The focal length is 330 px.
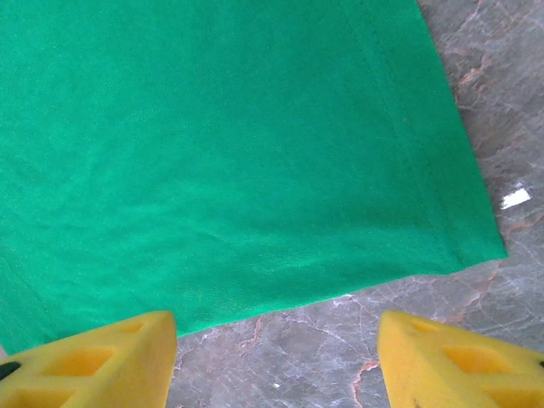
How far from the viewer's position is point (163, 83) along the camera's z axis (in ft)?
0.47

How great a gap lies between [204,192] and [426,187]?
9.7 centimetres

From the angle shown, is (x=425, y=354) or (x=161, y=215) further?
(x=161, y=215)

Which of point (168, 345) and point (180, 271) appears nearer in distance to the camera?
point (168, 345)

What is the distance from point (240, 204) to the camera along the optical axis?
0.499 ft

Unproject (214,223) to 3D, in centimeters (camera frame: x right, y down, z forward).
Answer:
(-3.0, 1.1, 16.5)

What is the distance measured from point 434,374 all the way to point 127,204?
6.79 inches

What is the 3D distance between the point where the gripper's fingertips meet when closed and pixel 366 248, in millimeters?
58

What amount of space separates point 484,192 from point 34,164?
0.25 meters

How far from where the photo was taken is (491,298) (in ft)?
0.41

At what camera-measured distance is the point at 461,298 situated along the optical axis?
0.423 ft

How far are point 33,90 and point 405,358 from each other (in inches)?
8.61

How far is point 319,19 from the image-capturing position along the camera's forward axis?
105 millimetres

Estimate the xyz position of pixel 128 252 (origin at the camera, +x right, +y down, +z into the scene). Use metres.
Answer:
(-0.092, 0.032, 0.207)

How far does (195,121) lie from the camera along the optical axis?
144mm

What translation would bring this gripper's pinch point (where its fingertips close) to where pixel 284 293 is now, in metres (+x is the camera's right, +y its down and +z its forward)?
(0.004, 0.010, 0.070)

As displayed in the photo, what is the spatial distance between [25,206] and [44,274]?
0.07m

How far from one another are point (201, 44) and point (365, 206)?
0.09m

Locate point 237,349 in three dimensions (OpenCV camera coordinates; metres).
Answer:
(-0.024, 0.095, 0.211)

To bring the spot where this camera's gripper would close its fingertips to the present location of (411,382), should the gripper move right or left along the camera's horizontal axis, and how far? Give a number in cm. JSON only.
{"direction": "right", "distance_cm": 3.0}

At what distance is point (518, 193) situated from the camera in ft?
0.34

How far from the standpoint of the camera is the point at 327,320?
16.5 cm

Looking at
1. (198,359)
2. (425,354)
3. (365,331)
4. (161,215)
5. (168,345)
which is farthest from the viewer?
(198,359)

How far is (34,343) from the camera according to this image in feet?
1.18

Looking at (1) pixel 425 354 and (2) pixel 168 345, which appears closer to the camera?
(1) pixel 425 354

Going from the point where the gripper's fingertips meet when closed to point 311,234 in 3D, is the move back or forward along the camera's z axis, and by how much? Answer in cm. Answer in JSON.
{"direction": "forward", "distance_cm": 4.9}

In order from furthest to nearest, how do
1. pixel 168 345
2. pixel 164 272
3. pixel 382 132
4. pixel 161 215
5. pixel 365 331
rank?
pixel 164 272, pixel 161 215, pixel 365 331, pixel 382 132, pixel 168 345
